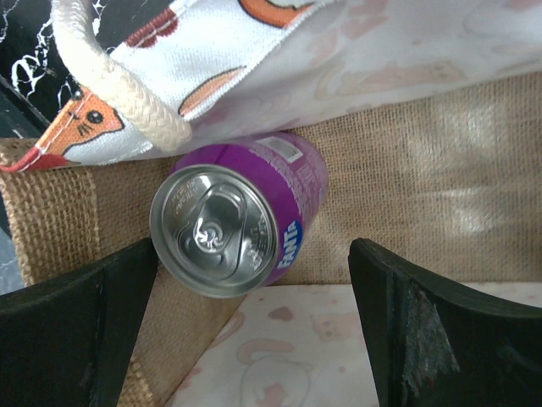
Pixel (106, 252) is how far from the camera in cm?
12.9 cm, roughly.
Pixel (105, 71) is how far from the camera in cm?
8.6 cm, roughly.
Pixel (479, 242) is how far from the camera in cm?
19.7 cm, roughly.
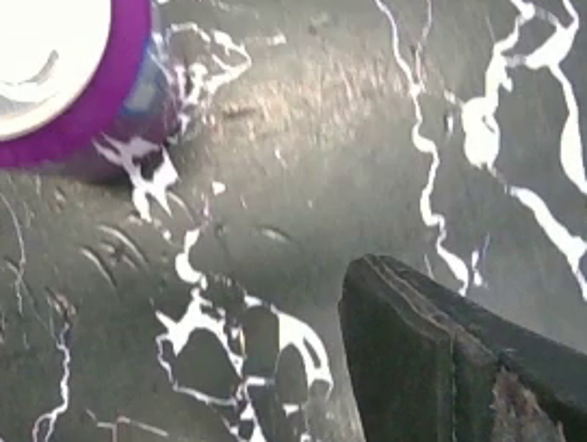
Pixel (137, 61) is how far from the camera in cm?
18.0 cm, roughly.
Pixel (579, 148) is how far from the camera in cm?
28.3 cm, roughly.
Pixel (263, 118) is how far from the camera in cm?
27.9 cm, roughly.
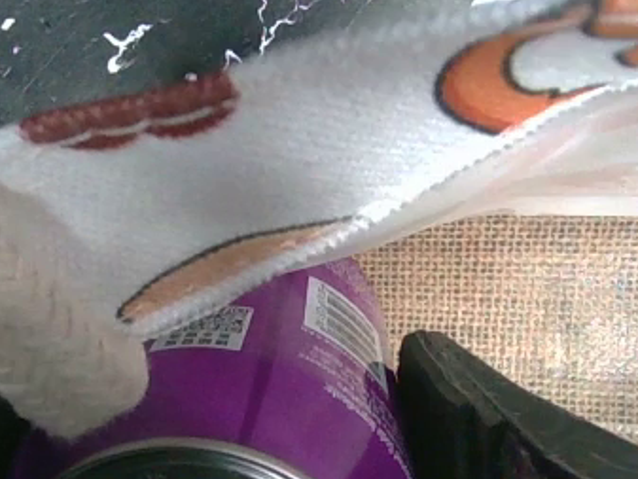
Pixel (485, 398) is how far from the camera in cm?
9.5 cm, roughly.
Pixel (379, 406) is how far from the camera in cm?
10.1 cm, roughly.
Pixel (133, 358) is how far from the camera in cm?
8.4 cm, roughly.
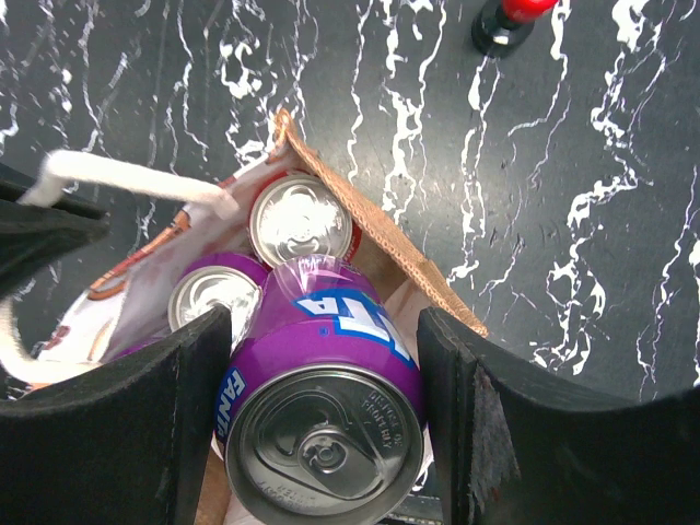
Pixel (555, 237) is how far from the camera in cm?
34.5 cm, roughly.
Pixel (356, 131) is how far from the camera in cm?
33.4 cm, roughly.
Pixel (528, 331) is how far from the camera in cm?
35.3 cm, roughly.
